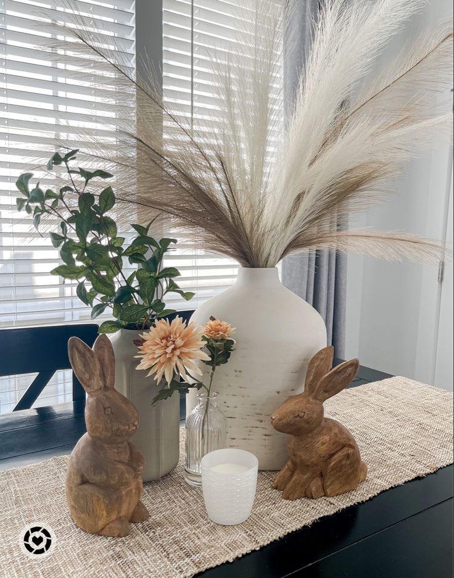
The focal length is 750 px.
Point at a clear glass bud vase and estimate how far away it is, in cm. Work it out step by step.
Position in the image: (203, 435)
Edge pixels: (190, 484), (214, 392)
Apparent size = √((214 - 190)² + (484 - 392)²) = 95 px
True size ≈ 13.5 cm
Distance = focal length × true size / apparent size = 750 × 13.5 / 95 = 106.6 cm
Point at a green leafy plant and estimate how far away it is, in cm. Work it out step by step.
Position in the image: (102, 248)
Edge pixels: (32, 173), (158, 317)
Apparent size = √((158 - 32)² + (317 - 173)²) = 191 px
True size ≈ 25.9 cm
Distance = focal length × true size / apparent size = 750 × 25.9 / 191 = 101.7 cm
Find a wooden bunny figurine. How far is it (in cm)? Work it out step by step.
Position in the image: (105, 448)
Edge pixels: (97, 338), (110, 535)
Apparent size = √((110 - 97)² + (535 - 338)²) = 197 px
True size ≈ 24.6 cm
Distance = focal length × true size / apparent size = 750 × 24.6 / 197 = 93.7 cm
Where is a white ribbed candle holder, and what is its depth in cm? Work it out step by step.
Position in the image: (229, 485)
Edge pixels: (227, 525), (231, 448)
Apparent size = √((231 - 227)² + (525 - 448)²) = 77 px
True size ≈ 9.9 cm
Distance = focal length × true size / apparent size = 750 × 9.9 / 77 = 96.4 cm
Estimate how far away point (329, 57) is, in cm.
108.5
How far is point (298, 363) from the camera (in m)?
1.08
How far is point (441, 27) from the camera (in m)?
1.04
